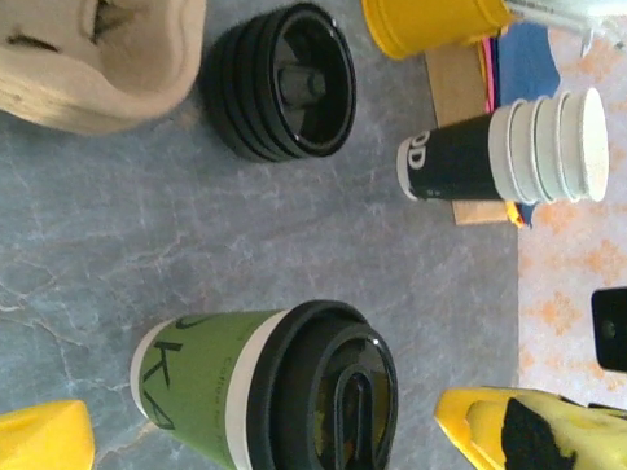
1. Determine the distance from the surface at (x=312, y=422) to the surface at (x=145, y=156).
The surface at (x=312, y=422) and the surface at (x=145, y=156) are 178 millimeters apart.
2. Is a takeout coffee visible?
yes
